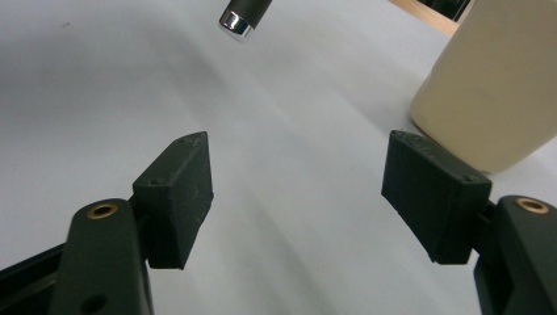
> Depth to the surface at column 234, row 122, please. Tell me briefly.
Estimated at 20.9 cm.
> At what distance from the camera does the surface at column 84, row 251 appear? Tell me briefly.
Close to 5.6 cm.
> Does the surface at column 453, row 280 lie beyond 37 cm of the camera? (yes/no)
no
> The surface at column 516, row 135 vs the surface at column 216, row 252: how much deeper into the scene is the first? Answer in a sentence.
The gap is 2.4 cm.
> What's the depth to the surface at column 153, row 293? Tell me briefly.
Roughly 13.4 cm.
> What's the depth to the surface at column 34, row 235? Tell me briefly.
Roughly 14.3 cm from the viewpoint.
